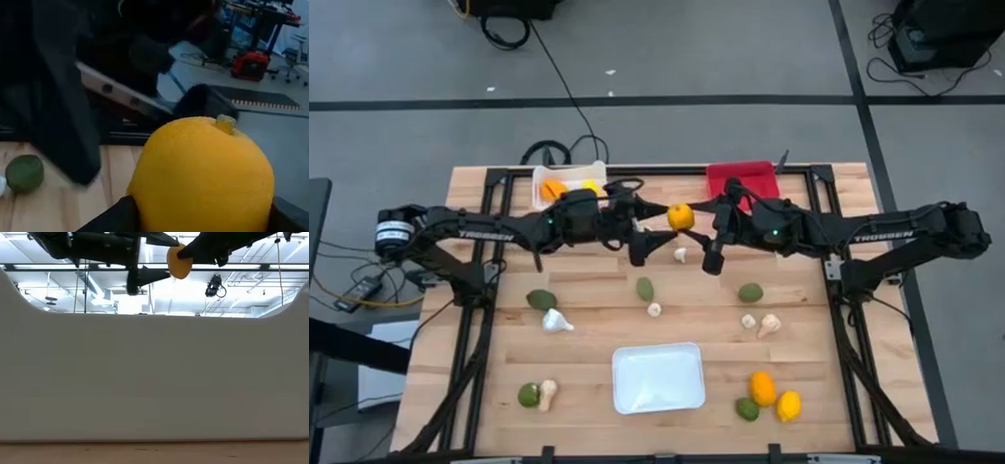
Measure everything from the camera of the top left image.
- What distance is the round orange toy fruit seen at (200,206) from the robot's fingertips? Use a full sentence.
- The round orange toy fruit seen at (200,206) sits 2.3 centimeters from the gripper's fingertips.
